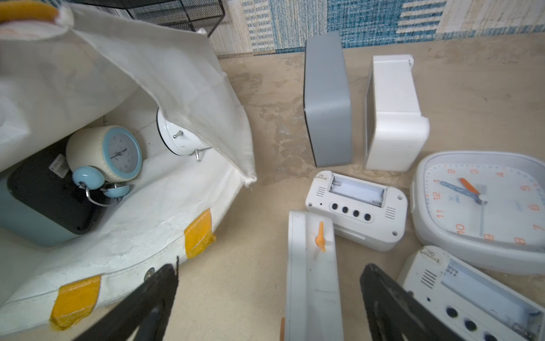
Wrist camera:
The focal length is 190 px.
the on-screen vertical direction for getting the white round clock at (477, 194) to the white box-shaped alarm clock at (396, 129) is up
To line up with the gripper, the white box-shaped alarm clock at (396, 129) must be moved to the left in this image.
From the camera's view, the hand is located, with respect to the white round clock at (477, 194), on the left.
